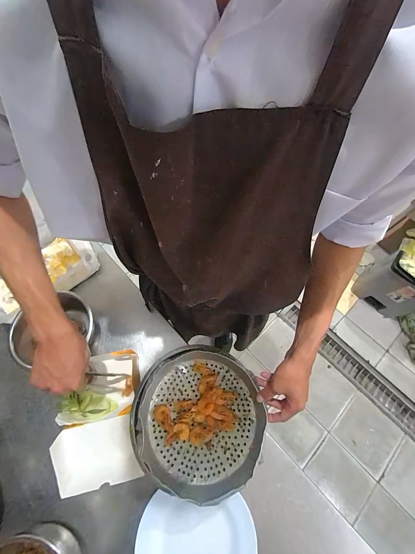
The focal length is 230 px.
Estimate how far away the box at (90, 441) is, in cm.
47.7
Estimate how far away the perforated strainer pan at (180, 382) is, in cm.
45.4
